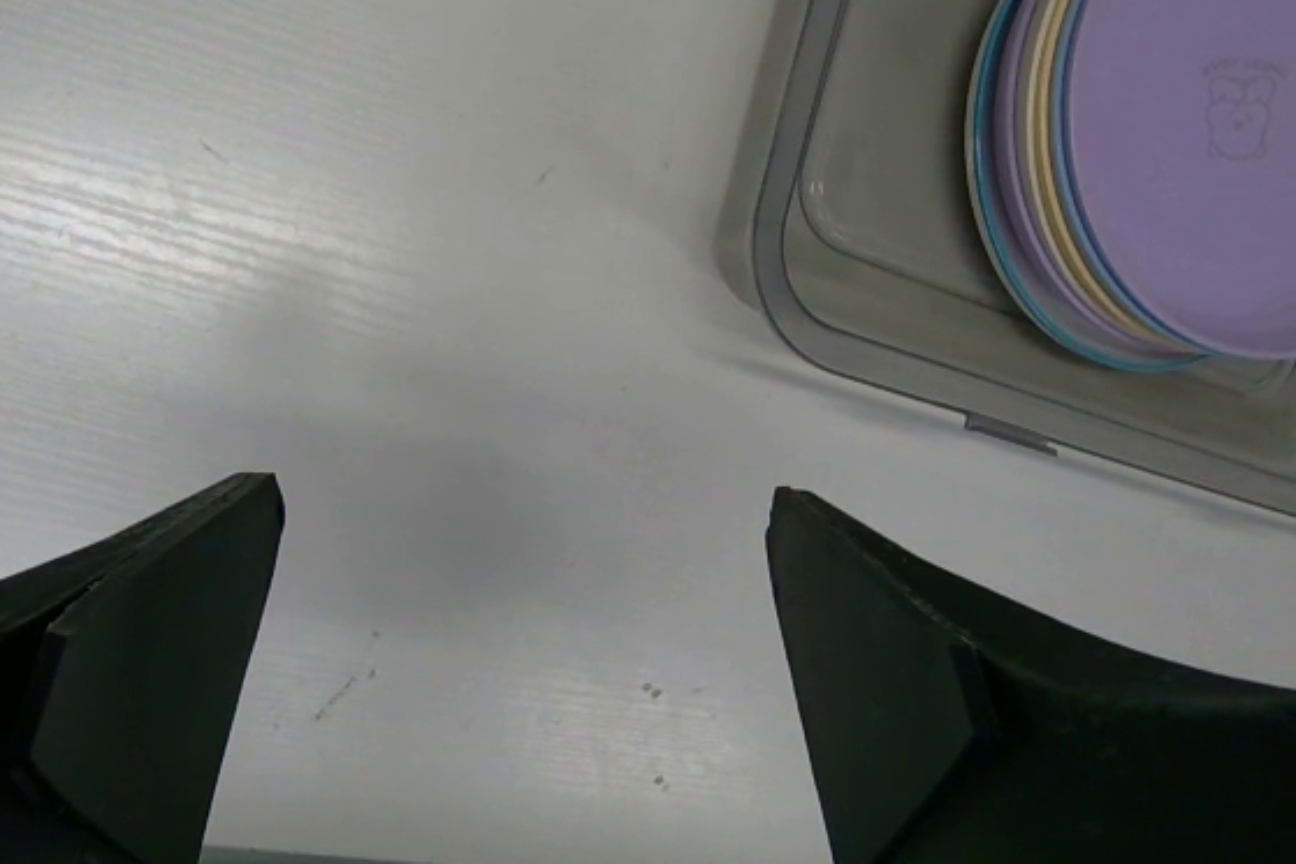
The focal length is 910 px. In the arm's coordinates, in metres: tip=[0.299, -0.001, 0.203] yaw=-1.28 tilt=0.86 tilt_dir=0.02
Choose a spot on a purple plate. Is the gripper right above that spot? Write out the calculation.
Purple plate: at (1181, 89)
Where the gripper would land: (382, 411)
Offset right in the image: about 0.307 m
Offset up in the image: about 0.128 m
Image right, in the arm's axes = (cos(yaw), sin(yaw)) = (cos(-1.28), sin(-1.28)) = (0.287, -0.958)
Image up, in the arm's axes = (-sin(yaw), cos(yaw)) = (0.958, 0.287)
Move = offset right * image right + offset up * image up = 0.307 * (0.287, -0.958) + 0.128 * (0.958, 0.287) = (0.211, -0.257) m
New position = tip + move = (0.299, -0.001) + (0.211, -0.257) = (0.510, -0.258) m
Length of the move = sqrt(0.211^2 + (-0.257)^2) = 0.333 m
Lined up (within 0.02 m)? 0.333 >= 0.02, so no
